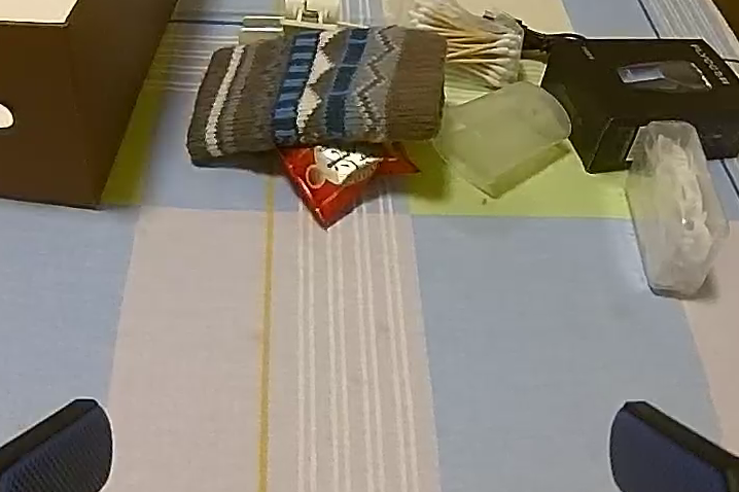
the knitted sock at (349, 85) length estimate: 14cm
distance from camera to the knitted sock at (349, 85): 40cm
